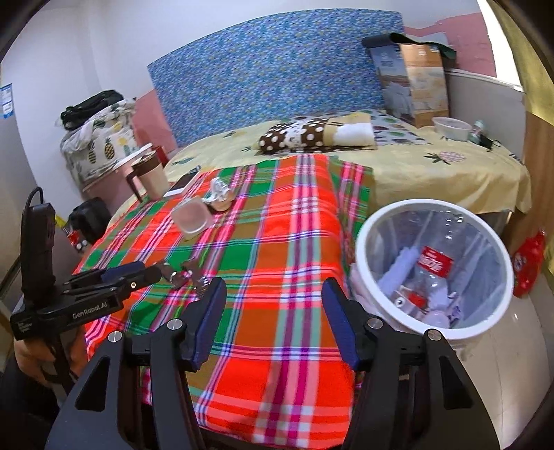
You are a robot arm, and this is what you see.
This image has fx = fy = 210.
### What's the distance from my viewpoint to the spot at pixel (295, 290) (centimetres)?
Around 22.6 cm

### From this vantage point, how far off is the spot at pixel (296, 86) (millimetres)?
Around 1206 mm

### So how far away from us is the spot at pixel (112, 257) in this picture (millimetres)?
Around 382 mm

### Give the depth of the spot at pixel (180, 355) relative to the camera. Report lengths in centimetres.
Around 6.3 cm

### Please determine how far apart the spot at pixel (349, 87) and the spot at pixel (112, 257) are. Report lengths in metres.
Around 1.568 m

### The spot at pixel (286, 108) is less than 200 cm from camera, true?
Yes

